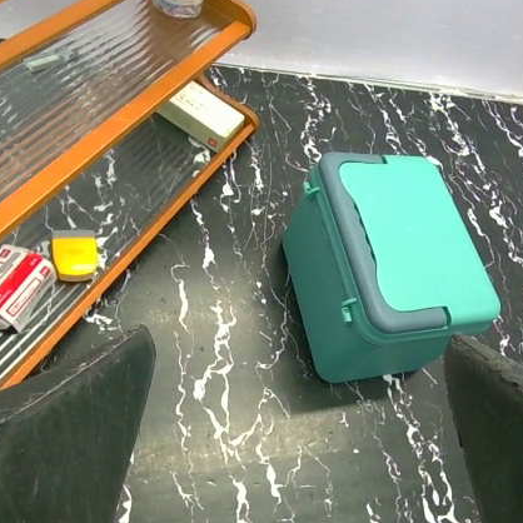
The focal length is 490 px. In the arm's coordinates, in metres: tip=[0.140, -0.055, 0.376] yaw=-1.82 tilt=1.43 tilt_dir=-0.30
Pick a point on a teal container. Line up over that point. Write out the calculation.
Teal container: at (390, 279)
Going straight down, the gripper lands at: (169, 497)
Gap right in the image ≈ 0.160 m
Gap up in the image ≈ 0.175 m
Image right, in the arm's axes = (cos(yaw), sin(yaw)) = (cos(-1.82), sin(-1.82)) = (-0.247, -0.969)
Image up, in the arm's axes = (-sin(yaw), cos(yaw)) = (0.969, -0.247)
Move = gap right × image right + gap up × image up = 0.160 × (-0.247, -0.969) + 0.175 × (0.969, -0.247) = (0.130, -0.198) m
Target = tip + move = (0.140, -0.055) + (0.130, -0.198) = (0.270, -0.253) m
Length of the move = √(0.130² + (-0.198)²) = 0.237 m
Lined up before the move (within 0.02 m)? 0.237 ≥ 0.02, so no
